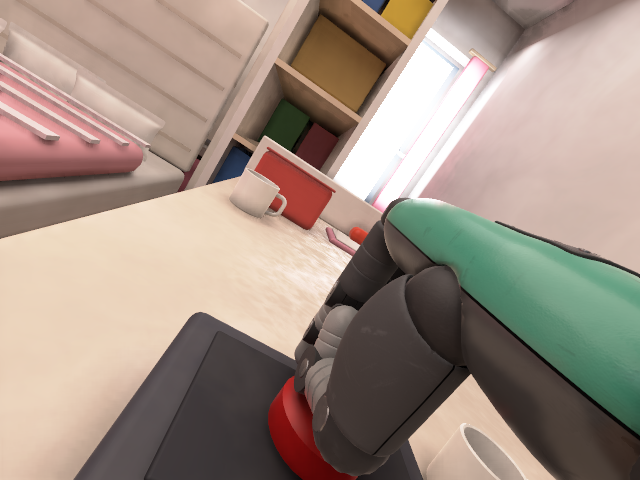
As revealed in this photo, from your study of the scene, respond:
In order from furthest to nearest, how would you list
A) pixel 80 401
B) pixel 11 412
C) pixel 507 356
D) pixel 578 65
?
pixel 578 65 → pixel 80 401 → pixel 11 412 → pixel 507 356

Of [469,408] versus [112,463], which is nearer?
[112,463]

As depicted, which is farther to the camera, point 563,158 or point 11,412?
point 563,158

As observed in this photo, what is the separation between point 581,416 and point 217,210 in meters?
0.669

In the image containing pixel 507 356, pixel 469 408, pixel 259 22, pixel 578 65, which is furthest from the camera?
pixel 259 22

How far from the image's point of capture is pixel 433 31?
2354 mm

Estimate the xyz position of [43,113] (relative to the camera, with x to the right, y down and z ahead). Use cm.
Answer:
(-89.2, -40.8, 102.3)

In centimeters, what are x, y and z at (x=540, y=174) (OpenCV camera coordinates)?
(98.1, -29.1, 141.2)

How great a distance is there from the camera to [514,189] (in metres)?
1.514

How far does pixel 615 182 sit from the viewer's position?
106.7 cm

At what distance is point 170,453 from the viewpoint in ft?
0.397

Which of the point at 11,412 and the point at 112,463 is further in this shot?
the point at 11,412

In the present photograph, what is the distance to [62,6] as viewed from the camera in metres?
1.828

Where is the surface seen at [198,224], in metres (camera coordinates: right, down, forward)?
(-0.204, -0.026, 0.532)

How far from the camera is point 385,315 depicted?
9.7cm

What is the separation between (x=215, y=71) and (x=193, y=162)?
581mm

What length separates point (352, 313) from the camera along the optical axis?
0.160 m

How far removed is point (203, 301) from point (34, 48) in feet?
7.149

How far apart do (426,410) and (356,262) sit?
0.279 ft

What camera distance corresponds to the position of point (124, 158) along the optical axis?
127.8 centimetres

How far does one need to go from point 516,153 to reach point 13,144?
200.1cm

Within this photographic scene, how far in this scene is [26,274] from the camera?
0.782 ft

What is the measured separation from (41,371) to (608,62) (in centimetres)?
209.3
